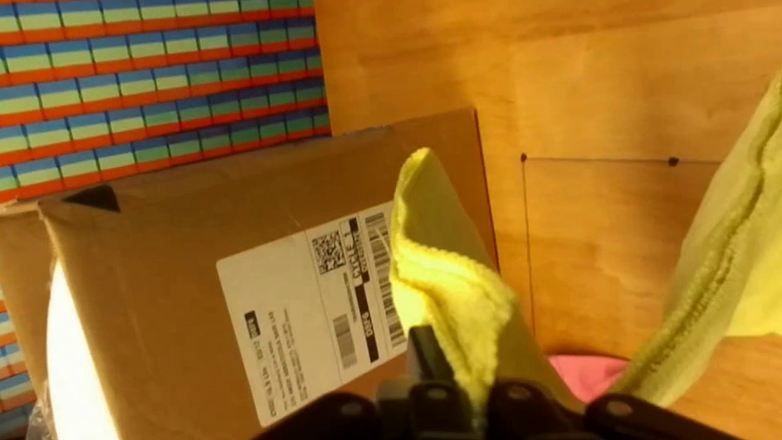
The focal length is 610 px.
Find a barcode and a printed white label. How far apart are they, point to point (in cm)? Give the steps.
Barcode: pixel (375, 220), depth ≈ 39.5 cm
Printed white label: pixel (305, 285), depth ≈ 36.4 cm
Gap across the image ≈ 6.1 cm
Depth gap = 39.5 - 36.4 = 3.1 cm
Straight-line distance = sqrt(gap across the image^2 + depth gap^2) = sqrt(6.1^2 + 3.1^2) = 6.8 cm
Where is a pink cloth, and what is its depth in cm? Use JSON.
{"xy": [589, 372], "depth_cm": 43.3}
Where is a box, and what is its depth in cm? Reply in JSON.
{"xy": [139, 237], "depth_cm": 30.6}
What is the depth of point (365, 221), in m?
0.390
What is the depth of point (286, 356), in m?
0.360
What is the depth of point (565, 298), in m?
0.442
